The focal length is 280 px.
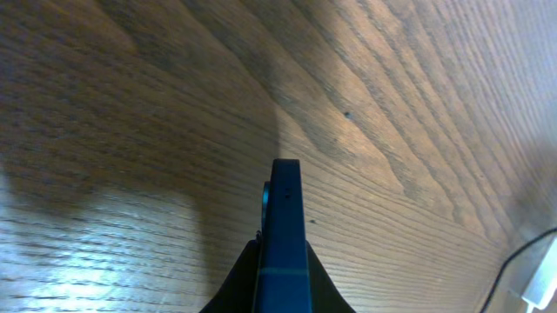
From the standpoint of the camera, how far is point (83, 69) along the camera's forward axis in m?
0.075

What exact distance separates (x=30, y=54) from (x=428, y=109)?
0.178 meters

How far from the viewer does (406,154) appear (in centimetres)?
16.9

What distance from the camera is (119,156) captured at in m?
0.086

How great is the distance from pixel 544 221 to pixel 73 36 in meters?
0.571

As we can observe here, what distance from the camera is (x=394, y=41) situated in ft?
0.441

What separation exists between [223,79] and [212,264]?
0.075 metres

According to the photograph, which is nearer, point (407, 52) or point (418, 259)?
point (407, 52)

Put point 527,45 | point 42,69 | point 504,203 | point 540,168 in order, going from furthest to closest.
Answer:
point 540,168, point 504,203, point 527,45, point 42,69

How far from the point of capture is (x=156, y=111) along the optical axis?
8.8cm

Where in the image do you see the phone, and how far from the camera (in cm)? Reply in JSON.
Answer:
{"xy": [283, 235], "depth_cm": 7.2}

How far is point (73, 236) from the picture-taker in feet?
0.283

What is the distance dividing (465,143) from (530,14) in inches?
3.92

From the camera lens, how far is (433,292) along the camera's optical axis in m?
0.263

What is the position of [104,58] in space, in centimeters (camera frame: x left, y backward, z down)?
(4.8, -7.7, -2.7)

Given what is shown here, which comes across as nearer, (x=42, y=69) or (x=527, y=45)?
(x=42, y=69)

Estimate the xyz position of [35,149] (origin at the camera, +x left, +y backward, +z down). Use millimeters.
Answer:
(66, -75, -2)

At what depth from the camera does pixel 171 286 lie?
0.110 m
